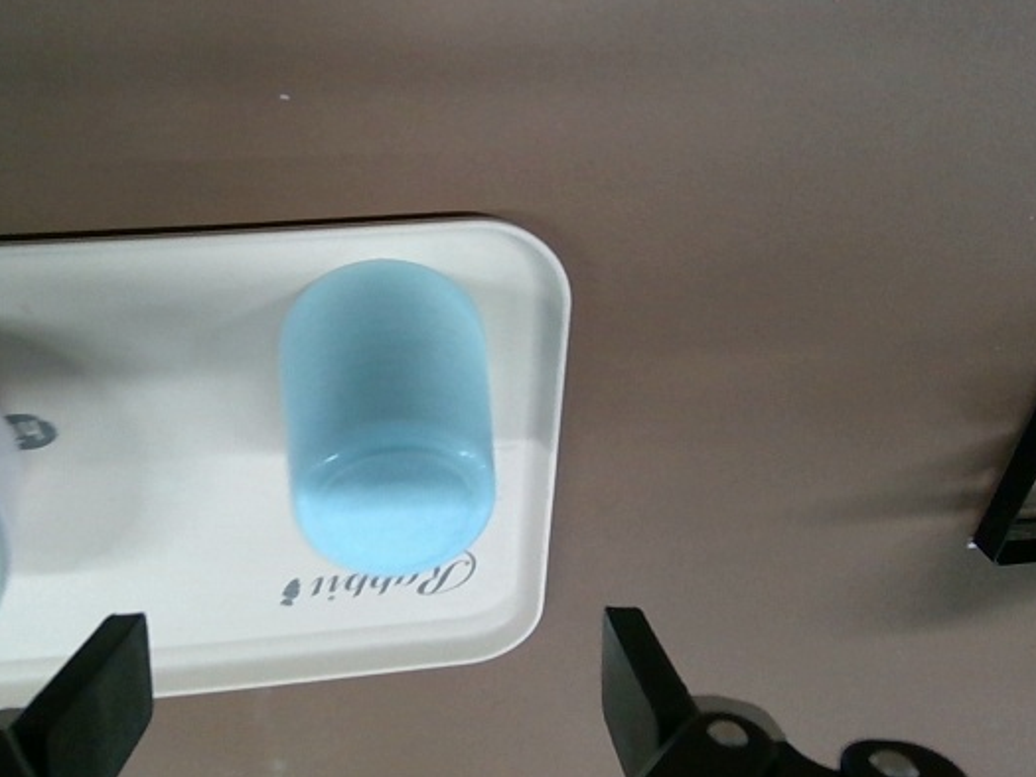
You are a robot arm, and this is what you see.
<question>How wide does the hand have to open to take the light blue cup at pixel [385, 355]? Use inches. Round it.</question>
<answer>That'd be about 2 inches.</answer>
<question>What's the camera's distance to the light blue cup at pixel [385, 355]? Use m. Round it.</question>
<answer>Somewhere near 0.22 metres.</answer>
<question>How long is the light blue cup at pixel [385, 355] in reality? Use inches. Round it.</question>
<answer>My estimate is 4 inches.</answer>
